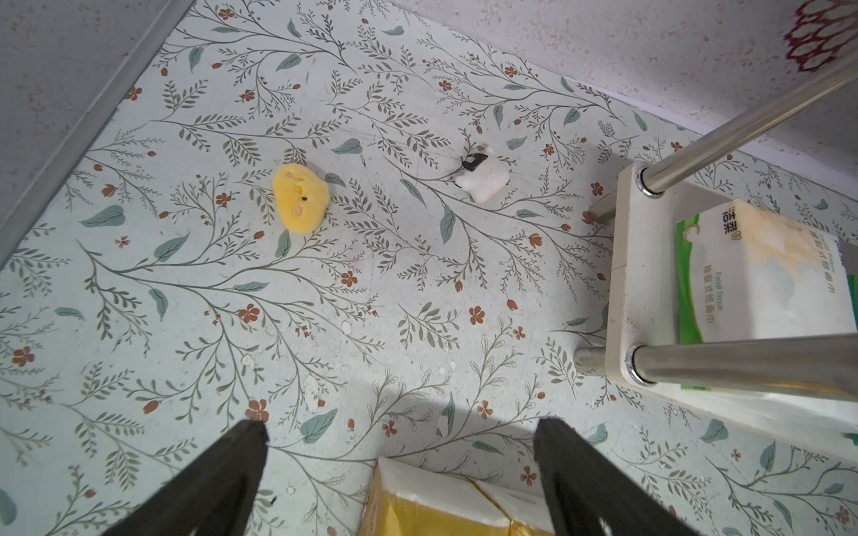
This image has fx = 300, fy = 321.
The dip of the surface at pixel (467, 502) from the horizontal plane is 90 degrees.
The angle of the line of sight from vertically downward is 19 degrees.
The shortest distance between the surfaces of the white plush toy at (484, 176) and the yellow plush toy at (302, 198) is 12.6 centimetres.
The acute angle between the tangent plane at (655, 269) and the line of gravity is 87 degrees.
